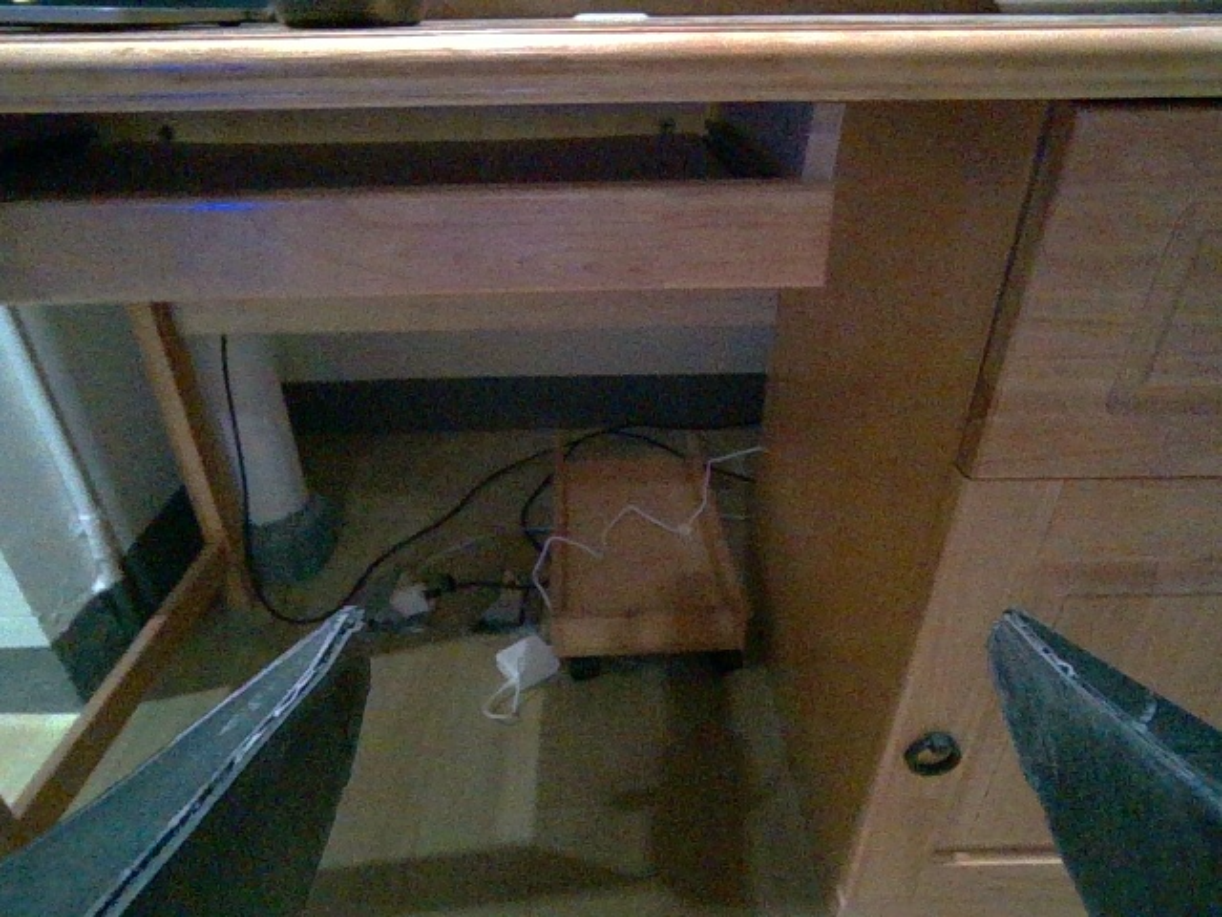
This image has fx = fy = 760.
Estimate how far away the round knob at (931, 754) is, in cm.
55.9
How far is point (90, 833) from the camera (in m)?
0.063
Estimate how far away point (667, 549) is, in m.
1.067
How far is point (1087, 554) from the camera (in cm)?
46.4
